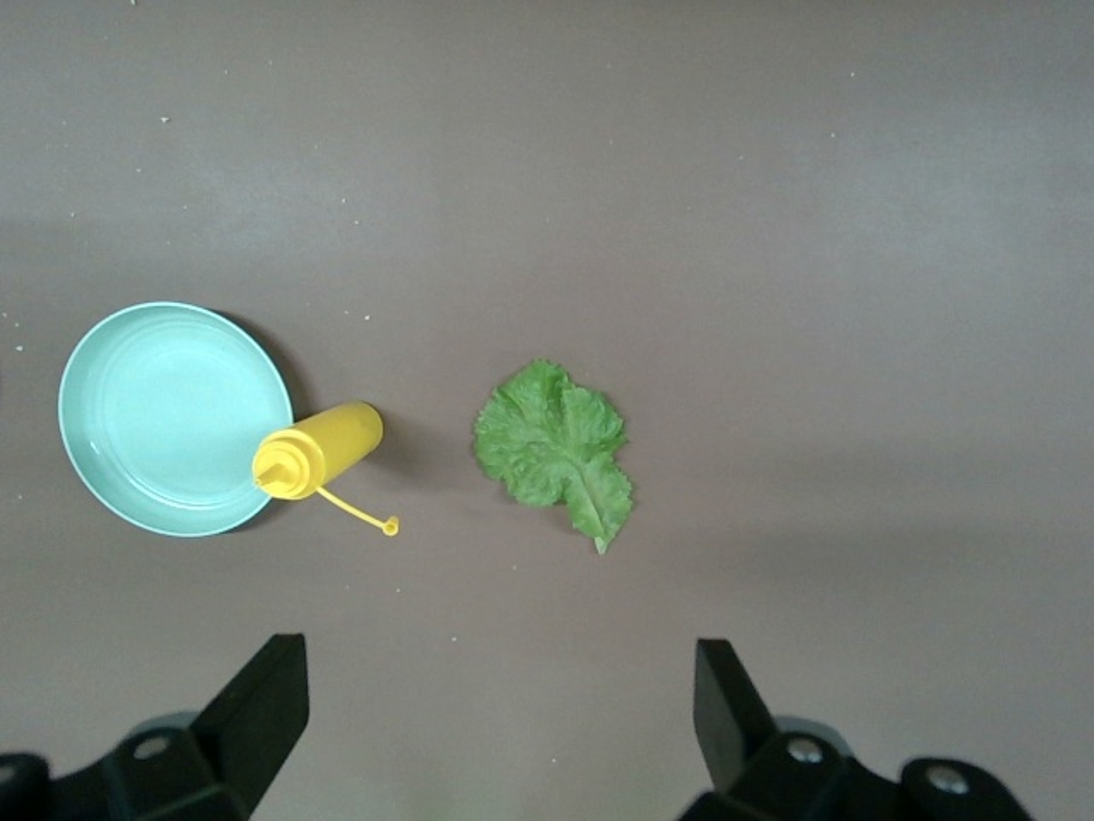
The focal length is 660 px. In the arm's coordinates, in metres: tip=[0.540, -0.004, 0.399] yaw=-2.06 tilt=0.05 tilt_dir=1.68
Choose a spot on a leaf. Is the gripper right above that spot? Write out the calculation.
Leaf: pixel (549, 435)
Going straight down, the gripper lands at: (552, 418)
Gap right in the picture ~ -0.003 m
Gap up in the picture ~ -0.014 m
Picture right, in the arm's axes = (cos(yaw), sin(yaw)) = (cos(-2.06), sin(-2.06)) = (-0.470, -0.883)
Picture up, in the arm's axes = (-sin(yaw), cos(yaw)) = (0.883, -0.470)
Move = gap right * picture right + gap up * picture up = -0.003 * (-0.470, -0.883) + (-0.014) * (0.883, -0.470) = (-0.011, 0.009) m
New position = tip + move = (0.540, -0.004) + (-0.011, 0.009) = (0.529, 0.005) m
Distance to move = sqrt((-0.011)**2 + 0.009**2) = 0.014 m
Lined up (within 0.02 m)? 0.014 < 0.02, so yes
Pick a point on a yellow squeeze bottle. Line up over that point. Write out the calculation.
Yellow squeeze bottle: pixel (305, 454)
Going straight down, the gripper lands at: (552, 418)
Gap right in the picture ~ -0.152 m
Gap up in the picture ~ 0.000 m
Picture right, in the arm's axes = (cos(yaw), sin(yaw)) = (cos(-2.06), sin(-2.06)) = (-0.470, -0.883)
Picture up, in the arm's axes = (-sin(yaw), cos(yaw)) = (0.883, -0.470)
Move = gap right * picture right + gap up * picture up = -0.152 * (-0.470, -0.883) + 0.000 * (0.883, -0.470) = (0.071, 0.134) m
New position = tip + move = (0.540, -0.004) + (0.071, 0.134) = (0.611, 0.130) m
Distance to move = sqrt(0.071**2 + 0.134**2) = 0.152 m
Lined up before the move (within 0.02 m)? 0.152 >= 0.02, so no
